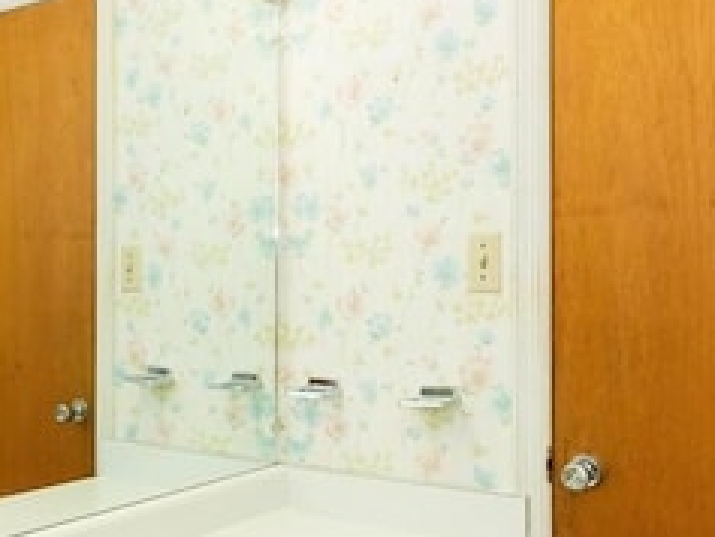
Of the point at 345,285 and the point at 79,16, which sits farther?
the point at 345,285

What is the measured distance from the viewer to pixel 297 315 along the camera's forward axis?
191cm

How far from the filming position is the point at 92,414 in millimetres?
1543

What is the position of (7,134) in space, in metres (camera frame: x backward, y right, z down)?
(-1.41, -0.59, -0.22)

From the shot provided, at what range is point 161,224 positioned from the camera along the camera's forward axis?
173 centimetres

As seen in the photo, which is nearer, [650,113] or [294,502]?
[650,113]

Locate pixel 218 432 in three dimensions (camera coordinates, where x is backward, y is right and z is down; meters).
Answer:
(-1.79, -0.30, 0.35)

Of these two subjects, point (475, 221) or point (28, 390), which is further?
point (475, 221)

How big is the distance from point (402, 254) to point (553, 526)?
0.59m

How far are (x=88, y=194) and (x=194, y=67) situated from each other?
40 centimetres

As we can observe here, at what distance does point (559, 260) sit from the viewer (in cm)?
161

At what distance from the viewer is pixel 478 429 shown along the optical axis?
1676 millimetres

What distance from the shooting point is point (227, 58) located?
1857 millimetres

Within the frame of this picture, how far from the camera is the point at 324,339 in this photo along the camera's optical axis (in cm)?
187

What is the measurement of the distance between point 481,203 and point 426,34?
0.36m

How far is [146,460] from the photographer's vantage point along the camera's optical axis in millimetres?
1627

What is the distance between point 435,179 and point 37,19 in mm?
793

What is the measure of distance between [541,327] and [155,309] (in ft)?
2.45

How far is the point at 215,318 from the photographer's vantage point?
1822mm

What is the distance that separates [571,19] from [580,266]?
0.45 meters

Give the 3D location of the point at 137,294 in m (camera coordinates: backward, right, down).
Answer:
(-1.65, -0.43, 0.05)
